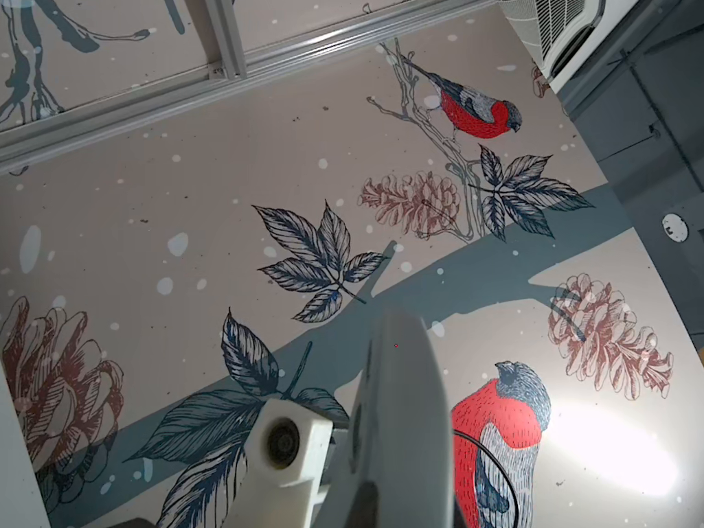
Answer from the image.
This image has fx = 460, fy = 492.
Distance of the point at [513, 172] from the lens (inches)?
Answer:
Its depth is about 30.6 inches.
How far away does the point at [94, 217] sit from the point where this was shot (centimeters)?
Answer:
Maybe 74.3 centimeters.
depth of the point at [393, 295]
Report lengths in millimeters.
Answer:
Roughly 730 millimeters from the viewpoint.
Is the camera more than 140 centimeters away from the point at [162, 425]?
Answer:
No.
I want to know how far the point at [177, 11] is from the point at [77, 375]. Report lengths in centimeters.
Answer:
About 49.5 centimeters, straight-line.
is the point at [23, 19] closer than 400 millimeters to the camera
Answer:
No.
